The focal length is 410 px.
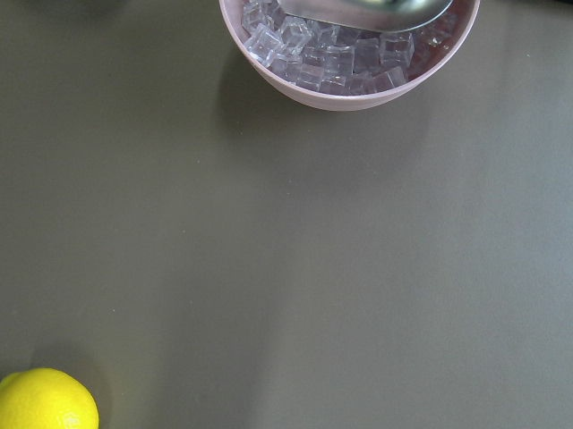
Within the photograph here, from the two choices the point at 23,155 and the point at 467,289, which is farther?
the point at 23,155

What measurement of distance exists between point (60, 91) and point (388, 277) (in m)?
0.365

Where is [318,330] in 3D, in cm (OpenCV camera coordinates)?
(2.7, 10.3, 36.4)

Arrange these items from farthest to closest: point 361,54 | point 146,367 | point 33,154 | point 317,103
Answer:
point 33,154 > point 146,367 > point 361,54 > point 317,103

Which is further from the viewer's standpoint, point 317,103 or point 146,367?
point 146,367

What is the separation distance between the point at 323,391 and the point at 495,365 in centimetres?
14.8

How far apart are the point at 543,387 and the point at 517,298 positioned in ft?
0.247

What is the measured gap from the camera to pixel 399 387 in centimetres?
35.3

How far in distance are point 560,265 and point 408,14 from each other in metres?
0.251

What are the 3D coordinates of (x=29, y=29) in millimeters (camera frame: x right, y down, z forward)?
(-265, -190, 424)

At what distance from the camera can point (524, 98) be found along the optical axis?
386 mm

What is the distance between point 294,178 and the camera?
386 mm

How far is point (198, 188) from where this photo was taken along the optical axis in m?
0.389

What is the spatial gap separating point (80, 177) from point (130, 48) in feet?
0.454

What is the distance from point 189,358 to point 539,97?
40.0 cm

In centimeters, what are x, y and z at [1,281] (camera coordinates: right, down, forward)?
(-26.7, 6.4, 38.5)

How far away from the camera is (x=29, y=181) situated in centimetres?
39.9

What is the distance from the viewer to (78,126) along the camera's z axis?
404mm

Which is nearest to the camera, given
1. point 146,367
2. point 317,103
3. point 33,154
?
point 317,103

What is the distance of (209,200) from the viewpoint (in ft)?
1.269

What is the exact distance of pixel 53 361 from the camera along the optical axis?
1.218 feet

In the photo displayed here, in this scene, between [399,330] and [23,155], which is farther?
[23,155]

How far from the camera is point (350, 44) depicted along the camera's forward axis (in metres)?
0.344
